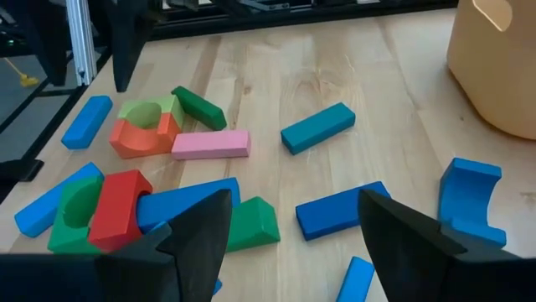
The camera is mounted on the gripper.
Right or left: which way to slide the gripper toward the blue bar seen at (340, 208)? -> right
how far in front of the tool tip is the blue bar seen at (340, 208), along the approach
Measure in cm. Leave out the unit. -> 8.1
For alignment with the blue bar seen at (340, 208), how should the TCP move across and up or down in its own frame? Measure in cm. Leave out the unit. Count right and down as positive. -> [4.2, 5.7]
